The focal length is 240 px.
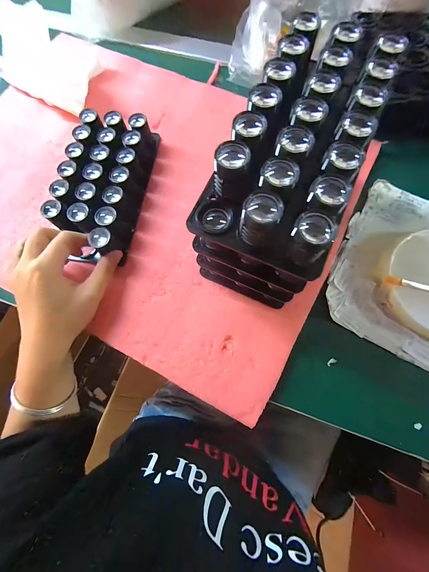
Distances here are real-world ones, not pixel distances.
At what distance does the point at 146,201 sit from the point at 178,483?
1.034 ft

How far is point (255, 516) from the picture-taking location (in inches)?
10.47

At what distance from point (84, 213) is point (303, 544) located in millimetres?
410

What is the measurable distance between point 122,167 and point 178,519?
0.36 m

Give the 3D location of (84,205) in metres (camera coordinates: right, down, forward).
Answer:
(-0.143, -0.088, 0.261)

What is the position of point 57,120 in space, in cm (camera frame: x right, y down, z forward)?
(-22.2, -23.4, 33.7)

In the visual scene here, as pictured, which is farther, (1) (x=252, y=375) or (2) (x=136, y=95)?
(2) (x=136, y=95)

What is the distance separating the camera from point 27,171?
314mm

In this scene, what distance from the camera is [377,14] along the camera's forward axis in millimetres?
297

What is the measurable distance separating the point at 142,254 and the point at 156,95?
24.7 centimetres

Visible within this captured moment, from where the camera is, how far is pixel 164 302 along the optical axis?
10.40 inches

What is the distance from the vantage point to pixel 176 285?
10.60 inches

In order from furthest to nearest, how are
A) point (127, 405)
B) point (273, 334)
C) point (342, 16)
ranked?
point (127, 405) > point (342, 16) > point (273, 334)

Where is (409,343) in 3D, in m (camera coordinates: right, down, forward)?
(0.204, 0.060, 0.249)

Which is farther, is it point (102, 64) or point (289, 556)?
point (102, 64)

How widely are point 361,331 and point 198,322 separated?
0.574ft

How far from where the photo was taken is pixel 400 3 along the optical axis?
0.30m

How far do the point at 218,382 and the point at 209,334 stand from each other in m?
0.05

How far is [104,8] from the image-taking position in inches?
14.17

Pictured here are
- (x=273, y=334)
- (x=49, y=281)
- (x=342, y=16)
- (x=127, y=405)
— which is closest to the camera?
(x=49, y=281)

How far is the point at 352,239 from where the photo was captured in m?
0.28

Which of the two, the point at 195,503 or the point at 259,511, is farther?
the point at 259,511

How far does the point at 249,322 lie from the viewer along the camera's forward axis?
255mm
